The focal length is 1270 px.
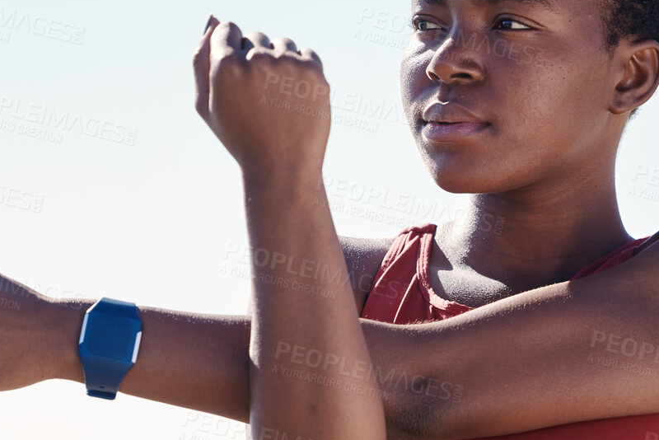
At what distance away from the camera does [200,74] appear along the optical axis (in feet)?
6.22

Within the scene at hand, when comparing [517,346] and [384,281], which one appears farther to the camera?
[384,281]

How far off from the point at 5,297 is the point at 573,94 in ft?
3.17

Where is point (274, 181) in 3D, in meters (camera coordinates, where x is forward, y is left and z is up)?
(1.78, 0.08, 0.05)

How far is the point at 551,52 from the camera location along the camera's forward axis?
2061 mm

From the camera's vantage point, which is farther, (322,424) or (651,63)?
(651,63)

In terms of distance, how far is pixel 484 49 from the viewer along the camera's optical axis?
2044mm

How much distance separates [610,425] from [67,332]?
2.78ft

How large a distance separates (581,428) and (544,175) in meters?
0.45

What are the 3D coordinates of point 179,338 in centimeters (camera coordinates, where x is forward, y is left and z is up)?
(189, 23, -18)

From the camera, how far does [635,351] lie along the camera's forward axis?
1.93 m

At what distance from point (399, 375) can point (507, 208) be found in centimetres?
53

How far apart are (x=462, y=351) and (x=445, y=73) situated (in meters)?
0.46

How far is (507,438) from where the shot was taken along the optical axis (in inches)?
77.1

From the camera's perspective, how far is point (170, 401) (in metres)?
1.88

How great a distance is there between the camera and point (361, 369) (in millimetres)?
1768

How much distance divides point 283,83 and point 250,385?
44 cm

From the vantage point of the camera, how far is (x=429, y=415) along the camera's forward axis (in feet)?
6.11

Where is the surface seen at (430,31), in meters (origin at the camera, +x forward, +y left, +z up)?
(2.17, -0.17, 0.32)

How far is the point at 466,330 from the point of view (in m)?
1.92
